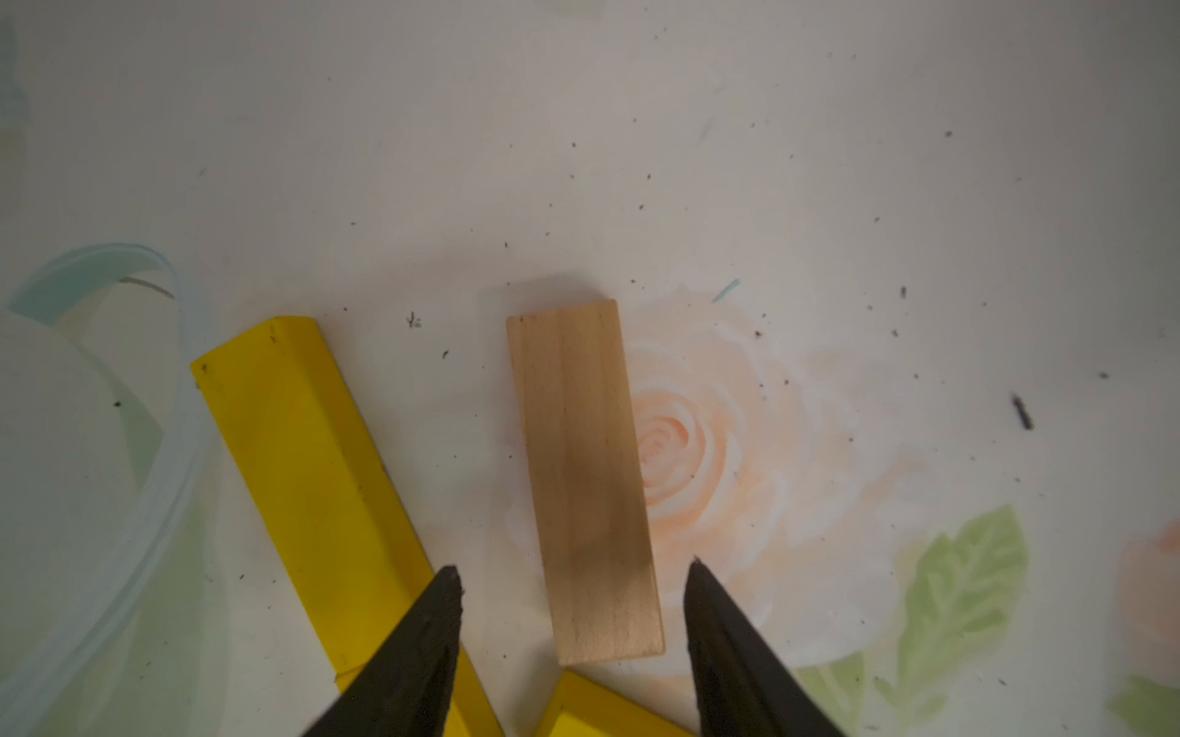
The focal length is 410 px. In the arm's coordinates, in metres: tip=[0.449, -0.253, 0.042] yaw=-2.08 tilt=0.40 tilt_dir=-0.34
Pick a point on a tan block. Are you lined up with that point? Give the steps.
Tan block: at (585, 477)
Spot straight below the gripper: (581, 557)
Error right in the picture ≈ 0.000 m
Error up in the picture ≈ 0.020 m
Picture right, in the arm's axes = (cos(yaw), sin(yaw)) = (cos(-2.08), sin(-2.08)) = (-0.487, -0.873)
Picture up, in the arm's axes = (-sin(yaw), cos(yaw)) = (0.873, -0.487)
Move = error right * picture right + error up * picture up = 0.000 * (-0.487, -0.873) + 0.020 * (0.873, -0.487) = (0.017, -0.010) m
Target = tip + move = (0.449, -0.253) + (0.017, -0.010) = (0.466, -0.263) m
Distance to move = sqrt(0.017^2 + (-0.010)^2) = 0.01972 m
Lined up (within 0.02 m)? 0.01972 < 0.02, so yes
